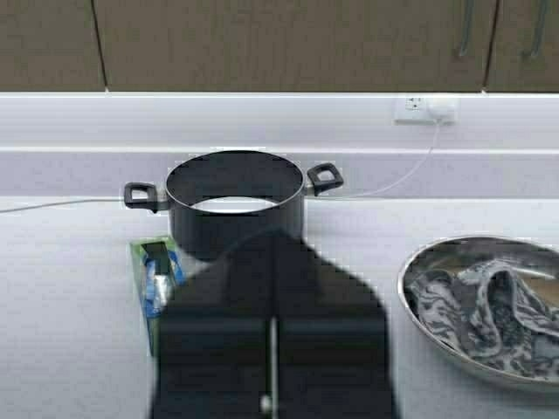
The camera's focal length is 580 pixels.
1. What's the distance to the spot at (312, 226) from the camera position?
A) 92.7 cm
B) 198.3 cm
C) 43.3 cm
A)
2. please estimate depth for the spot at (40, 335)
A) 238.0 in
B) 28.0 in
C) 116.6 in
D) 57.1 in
B)
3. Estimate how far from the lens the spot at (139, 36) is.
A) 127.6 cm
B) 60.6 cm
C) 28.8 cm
B)
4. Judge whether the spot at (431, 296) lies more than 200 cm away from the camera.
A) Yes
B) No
B)
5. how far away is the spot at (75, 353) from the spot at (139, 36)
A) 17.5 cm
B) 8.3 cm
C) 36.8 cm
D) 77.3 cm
C)
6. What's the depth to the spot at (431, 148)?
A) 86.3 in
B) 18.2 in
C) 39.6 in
C)
